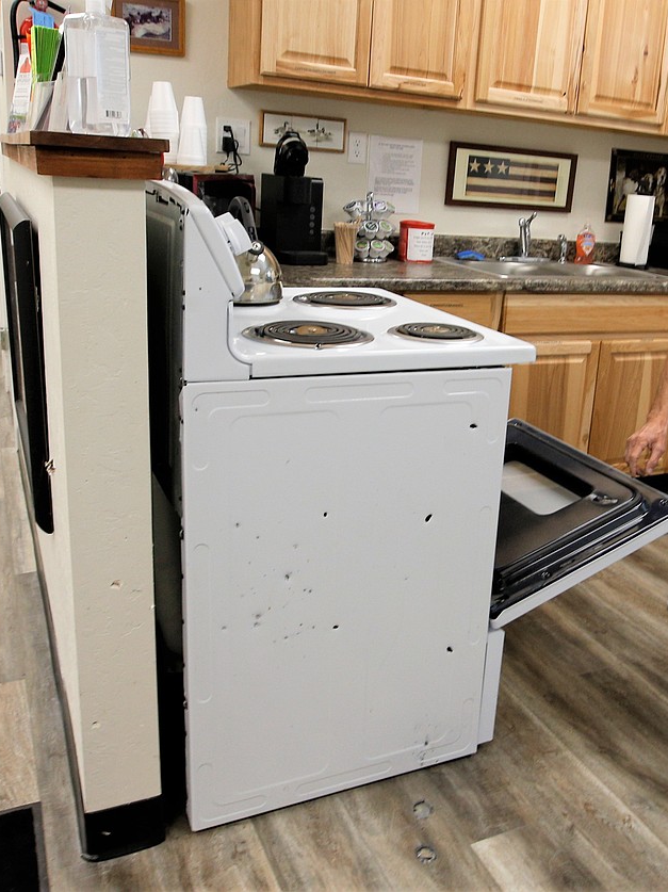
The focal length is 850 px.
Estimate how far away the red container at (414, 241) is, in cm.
333.4
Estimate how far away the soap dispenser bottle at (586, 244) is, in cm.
378.5
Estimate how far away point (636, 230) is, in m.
3.771
